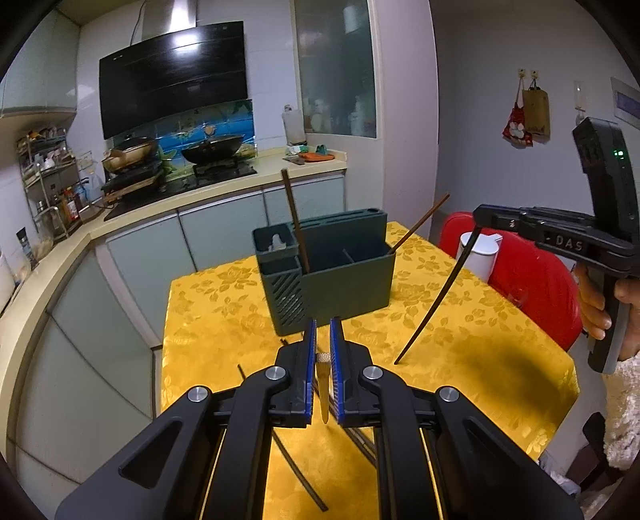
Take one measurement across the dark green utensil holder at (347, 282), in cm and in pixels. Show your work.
Actual size ≈ 20.2 cm
Edges: (262, 283), (395, 256)
Apparent size = √((395 - 262)² + (283 - 256)²) = 136 px
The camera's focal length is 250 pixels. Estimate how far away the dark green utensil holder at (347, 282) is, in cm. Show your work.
Distance = focal length · actual size / apparent size = 250 · 20.2 / 136 = 37.1 cm
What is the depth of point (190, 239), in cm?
92.0
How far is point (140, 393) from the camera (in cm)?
77.1
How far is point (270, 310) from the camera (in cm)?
36.2
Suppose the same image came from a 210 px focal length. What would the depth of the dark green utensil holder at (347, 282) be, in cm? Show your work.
Distance = focal length · actual size / apparent size = 210 · 20.2 / 136 = 31.2 cm
